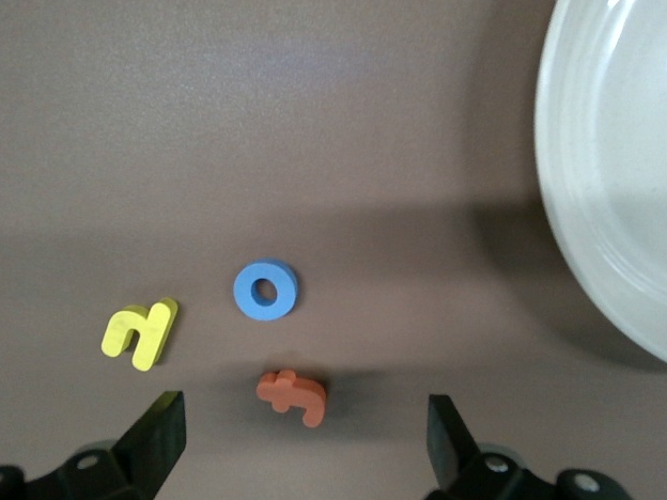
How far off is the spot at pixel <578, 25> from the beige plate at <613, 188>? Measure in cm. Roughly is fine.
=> Just about 6cm.
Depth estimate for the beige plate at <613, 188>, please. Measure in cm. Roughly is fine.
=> About 14cm.
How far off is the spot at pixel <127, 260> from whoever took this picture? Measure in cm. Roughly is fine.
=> Its depth is about 18cm.
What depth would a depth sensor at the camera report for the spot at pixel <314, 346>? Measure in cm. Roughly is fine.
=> The spot at pixel <314, 346> sits about 18cm away.
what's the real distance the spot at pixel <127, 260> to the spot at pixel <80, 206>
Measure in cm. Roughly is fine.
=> They're about 3cm apart.
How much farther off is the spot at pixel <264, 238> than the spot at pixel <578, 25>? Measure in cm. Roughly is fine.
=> Something like 4cm.
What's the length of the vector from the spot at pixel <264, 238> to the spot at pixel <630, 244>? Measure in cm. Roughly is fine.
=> My estimate is 14cm.
